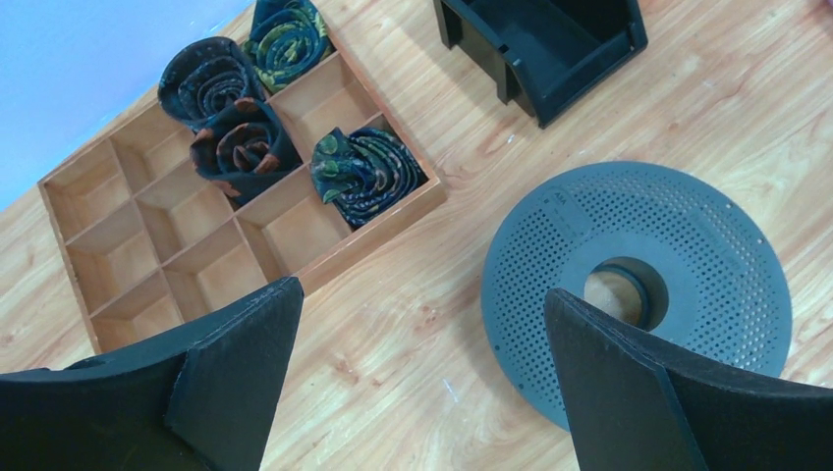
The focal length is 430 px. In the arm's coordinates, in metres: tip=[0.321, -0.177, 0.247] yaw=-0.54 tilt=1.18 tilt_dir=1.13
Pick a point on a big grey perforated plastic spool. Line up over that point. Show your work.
Big grey perforated plastic spool: pixel (617, 210)
Where the gripper would land: (482, 338)
Error right in the image ≈ 0.105 m
Error up in the image ≈ 0.086 m
Image right, in the arm's axes = (cos(yaw), sin(yaw)) = (cos(-0.54), sin(-0.54)) = (0.858, -0.514)
Image up, in the arm's axes = (-sin(yaw), cos(yaw)) = (0.514, 0.858)
Move = error right * image right + error up * image up = 0.105 * (0.858, -0.514) + 0.086 * (0.514, 0.858) = (0.134, 0.020) m
Target = tip + move = (0.321, -0.177) + (0.134, 0.020) = (0.455, -0.157) m
Distance to move = sqrt(0.134^2 + 0.020^2) = 0.135 m
Lined up before moving (within 0.02 m)? 0.135 >= 0.02, so no
